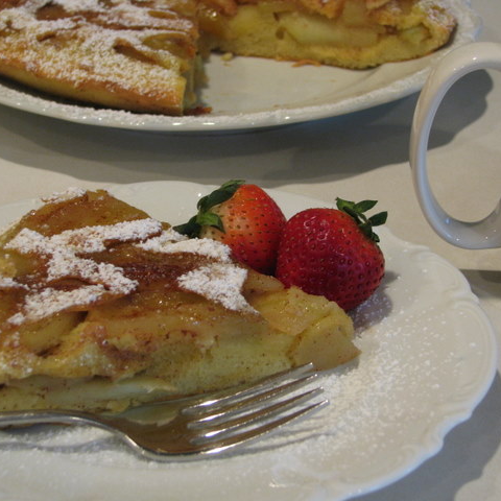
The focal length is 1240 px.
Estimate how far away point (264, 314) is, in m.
0.42
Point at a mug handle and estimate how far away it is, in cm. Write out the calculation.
Position in the image: (423, 129)
Edges: (454, 244), (473, 44)
Size in the image = sqrt((473 - 454)^2 + (244 - 44)^2) = 201 px
Physical size: about 7.3 cm
Depth = focal length * physical size / size in the image = 1240 * 7.3 / 201 = 45.0 cm
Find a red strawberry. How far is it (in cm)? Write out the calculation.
Position in the image: (333, 253)
Edges: (278, 255), (381, 251)
Size in the image = sqrt((381 - 278)^2 + (255 - 251)^2) = 103 px
Physical size: about 3.6 cm
Depth = focal length * physical size / size in the image = 1240 * 3.6 / 103 = 43.3 cm
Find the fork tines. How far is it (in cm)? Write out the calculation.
Position in the image: (252, 409)
Edges: (191, 430), (319, 387)
Size in the image = sqrt((319 - 191)^2 + (430 - 387)^2) = 135 px
Physical size: about 4.3 cm
Depth = focal length * physical size / size in the image = 1240 * 4.3 / 135 = 39.5 cm
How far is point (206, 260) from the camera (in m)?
0.43
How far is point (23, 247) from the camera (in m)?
0.43
